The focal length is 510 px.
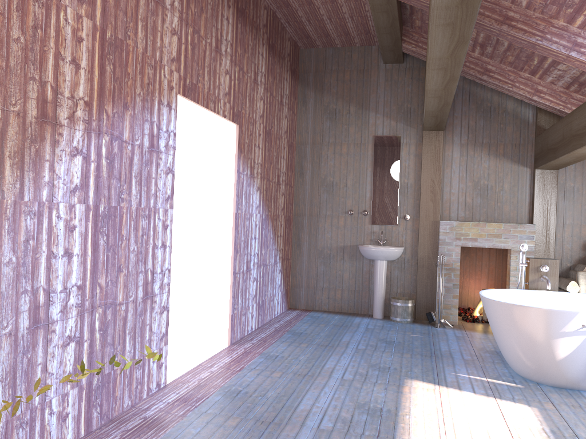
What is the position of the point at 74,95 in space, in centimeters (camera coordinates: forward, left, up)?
(266, 114, 65)

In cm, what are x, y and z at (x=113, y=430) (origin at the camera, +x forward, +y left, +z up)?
(293, 104, -122)

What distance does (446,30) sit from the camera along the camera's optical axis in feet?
10.3

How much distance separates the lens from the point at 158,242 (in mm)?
3552

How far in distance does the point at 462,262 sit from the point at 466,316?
3.77 ft

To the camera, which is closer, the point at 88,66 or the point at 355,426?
the point at 88,66

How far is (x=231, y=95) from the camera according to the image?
4.74 metres

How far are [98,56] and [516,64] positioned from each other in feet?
15.0

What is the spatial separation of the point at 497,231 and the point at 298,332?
109 inches

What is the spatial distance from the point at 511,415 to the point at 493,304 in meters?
1.01

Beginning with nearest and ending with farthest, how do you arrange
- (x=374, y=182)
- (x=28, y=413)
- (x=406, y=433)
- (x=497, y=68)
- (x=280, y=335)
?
1. (x=28, y=413)
2. (x=406, y=433)
3. (x=280, y=335)
4. (x=497, y=68)
5. (x=374, y=182)

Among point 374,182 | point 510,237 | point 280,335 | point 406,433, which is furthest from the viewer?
point 374,182

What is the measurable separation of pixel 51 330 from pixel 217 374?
172 centimetres

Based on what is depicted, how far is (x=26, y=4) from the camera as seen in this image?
2316mm

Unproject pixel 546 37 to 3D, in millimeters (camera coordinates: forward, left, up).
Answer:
(4281, -2141, 1537)

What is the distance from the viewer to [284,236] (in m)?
6.71

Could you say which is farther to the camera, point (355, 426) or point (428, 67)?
point (428, 67)

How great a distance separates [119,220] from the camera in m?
3.09

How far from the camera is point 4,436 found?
2292 millimetres

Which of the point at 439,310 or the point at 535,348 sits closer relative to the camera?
the point at 535,348

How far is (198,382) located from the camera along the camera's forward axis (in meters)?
3.81

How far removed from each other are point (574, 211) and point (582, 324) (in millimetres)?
2980

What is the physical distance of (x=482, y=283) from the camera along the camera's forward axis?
7610mm
